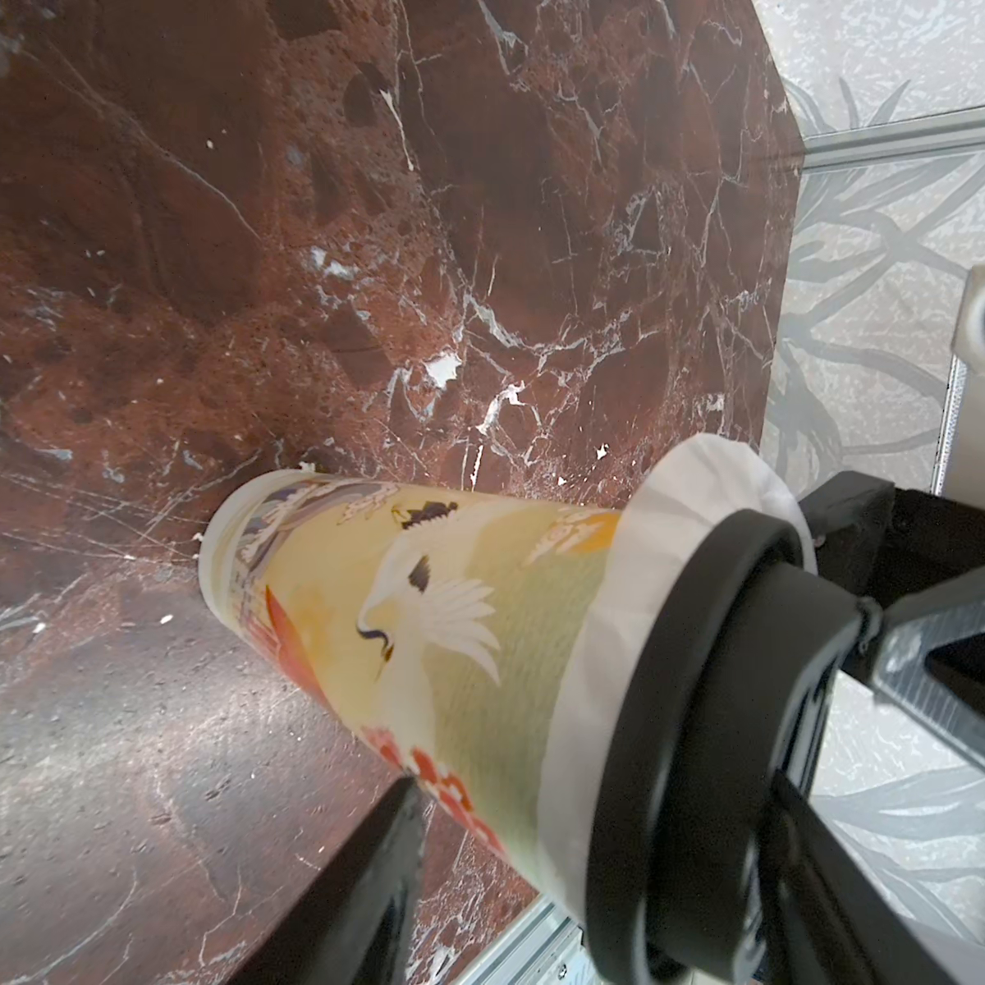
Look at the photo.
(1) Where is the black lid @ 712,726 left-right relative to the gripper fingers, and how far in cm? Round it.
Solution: 2 cm right to line up with the black lid @ 712,726.
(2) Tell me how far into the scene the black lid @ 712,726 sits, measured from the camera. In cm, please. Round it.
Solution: The camera is 8 cm from the black lid @ 712,726.
